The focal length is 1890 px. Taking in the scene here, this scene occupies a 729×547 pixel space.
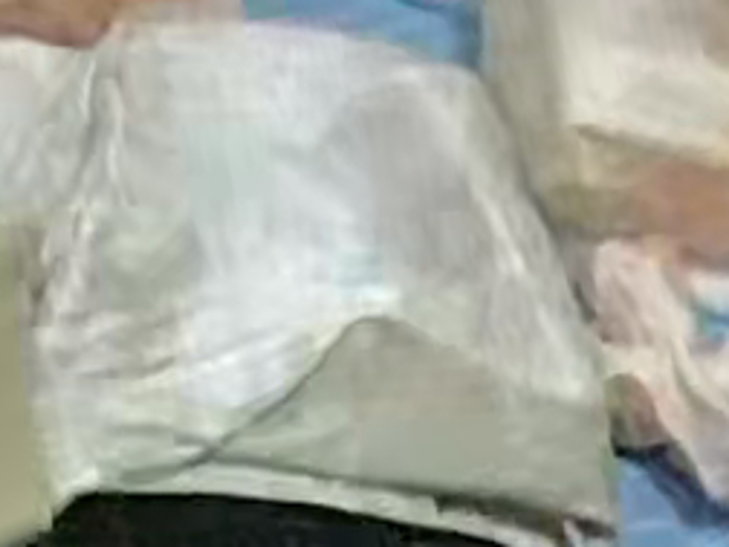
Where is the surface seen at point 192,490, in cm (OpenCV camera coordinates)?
(-4.7, 5.9, 51.9)

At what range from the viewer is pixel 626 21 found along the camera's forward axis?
1.975ft

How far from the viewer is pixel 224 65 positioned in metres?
0.656

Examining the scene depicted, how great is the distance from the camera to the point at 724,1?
0.605 m

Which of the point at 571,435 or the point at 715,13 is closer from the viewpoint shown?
the point at 571,435

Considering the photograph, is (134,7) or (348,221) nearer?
(348,221)

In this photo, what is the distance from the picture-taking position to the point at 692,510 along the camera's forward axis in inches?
22.08

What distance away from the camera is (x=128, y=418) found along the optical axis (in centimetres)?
53.0

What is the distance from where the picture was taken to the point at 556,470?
0.534 m

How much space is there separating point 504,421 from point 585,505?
0.033m

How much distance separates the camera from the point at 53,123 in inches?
25.07

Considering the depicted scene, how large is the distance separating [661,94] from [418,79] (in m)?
0.096

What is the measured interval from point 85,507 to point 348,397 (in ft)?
0.267

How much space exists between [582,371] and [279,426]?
0.089 metres

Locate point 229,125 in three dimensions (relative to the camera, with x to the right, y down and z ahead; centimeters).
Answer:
(-4.5, -5.0, 63.8)

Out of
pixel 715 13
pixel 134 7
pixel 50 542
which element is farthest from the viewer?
pixel 134 7

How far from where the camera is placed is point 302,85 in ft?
2.134

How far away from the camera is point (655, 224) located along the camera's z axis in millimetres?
613

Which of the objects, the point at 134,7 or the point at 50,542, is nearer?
the point at 50,542

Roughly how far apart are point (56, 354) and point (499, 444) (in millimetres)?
130

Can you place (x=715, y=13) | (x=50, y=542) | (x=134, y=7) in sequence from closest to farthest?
(x=50, y=542), (x=715, y=13), (x=134, y=7)

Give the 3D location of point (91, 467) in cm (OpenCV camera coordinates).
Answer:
(-7.4, 5.2, 51.7)

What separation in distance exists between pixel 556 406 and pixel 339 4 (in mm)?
244
